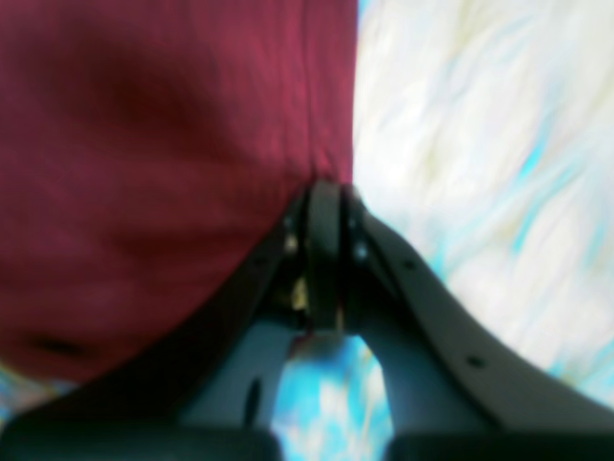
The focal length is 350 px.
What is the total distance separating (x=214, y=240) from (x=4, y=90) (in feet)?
0.259

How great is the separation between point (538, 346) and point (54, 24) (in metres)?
0.218

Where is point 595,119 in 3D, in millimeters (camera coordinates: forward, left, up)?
(138, -121, 47)

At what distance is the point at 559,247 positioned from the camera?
0.144m

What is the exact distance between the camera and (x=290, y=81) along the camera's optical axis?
0.120m

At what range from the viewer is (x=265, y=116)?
122 mm

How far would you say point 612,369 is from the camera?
0.497 ft

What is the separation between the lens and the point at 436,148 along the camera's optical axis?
137 millimetres

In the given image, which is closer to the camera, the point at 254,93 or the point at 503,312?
the point at 254,93

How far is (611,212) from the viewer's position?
14.4 cm

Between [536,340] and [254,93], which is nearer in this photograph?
[254,93]

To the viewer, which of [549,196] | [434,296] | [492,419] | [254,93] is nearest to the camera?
[492,419]

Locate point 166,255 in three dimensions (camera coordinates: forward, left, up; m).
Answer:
(0.127, 0.049, -0.009)

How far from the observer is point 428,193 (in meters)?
0.139

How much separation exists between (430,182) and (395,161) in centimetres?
1.7

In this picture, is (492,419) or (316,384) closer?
(492,419)

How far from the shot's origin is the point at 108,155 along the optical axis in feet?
0.399

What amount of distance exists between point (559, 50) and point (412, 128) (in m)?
0.068

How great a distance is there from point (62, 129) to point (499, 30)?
0.161 m

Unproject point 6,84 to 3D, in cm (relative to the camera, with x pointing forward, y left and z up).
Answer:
(11.5, 9.4, 4.6)

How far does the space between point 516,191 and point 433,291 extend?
3.79 inches

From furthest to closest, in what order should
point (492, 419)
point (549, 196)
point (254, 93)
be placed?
point (549, 196)
point (254, 93)
point (492, 419)

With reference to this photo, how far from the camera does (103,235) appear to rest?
125 millimetres
